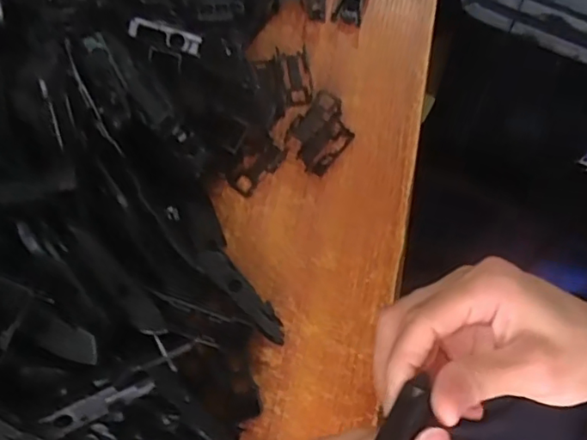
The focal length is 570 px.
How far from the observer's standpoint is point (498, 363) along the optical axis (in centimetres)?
23.2

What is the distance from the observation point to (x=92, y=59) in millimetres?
304

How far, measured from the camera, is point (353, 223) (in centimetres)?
34.1

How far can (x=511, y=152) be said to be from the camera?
54.7 centimetres

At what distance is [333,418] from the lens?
301 mm

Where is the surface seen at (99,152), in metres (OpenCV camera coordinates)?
(-0.102, -0.035, 0.311)

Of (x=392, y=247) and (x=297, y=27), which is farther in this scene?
(x=297, y=27)

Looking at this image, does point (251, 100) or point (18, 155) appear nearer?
point (18, 155)

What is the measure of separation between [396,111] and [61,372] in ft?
0.81

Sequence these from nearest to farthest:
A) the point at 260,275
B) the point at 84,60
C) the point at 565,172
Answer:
1. the point at 84,60
2. the point at 260,275
3. the point at 565,172

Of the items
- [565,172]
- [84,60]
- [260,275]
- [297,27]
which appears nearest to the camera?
[84,60]

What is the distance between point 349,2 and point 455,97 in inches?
6.63

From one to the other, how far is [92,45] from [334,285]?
7.17 inches

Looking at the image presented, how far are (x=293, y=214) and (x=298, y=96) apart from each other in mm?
83

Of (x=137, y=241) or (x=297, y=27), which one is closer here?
(x=137, y=241)

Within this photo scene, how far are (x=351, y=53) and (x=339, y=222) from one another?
0.12 meters

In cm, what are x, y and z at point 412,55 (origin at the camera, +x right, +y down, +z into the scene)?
(8.1, -11.1, 38.5)

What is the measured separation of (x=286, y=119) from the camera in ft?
1.20

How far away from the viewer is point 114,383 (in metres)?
0.24

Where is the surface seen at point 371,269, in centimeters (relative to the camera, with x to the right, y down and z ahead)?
(4.6, 2.9, 33.1)

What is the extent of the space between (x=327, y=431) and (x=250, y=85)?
20.1 centimetres

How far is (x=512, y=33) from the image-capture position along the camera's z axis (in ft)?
1.37

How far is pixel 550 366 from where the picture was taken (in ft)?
0.74
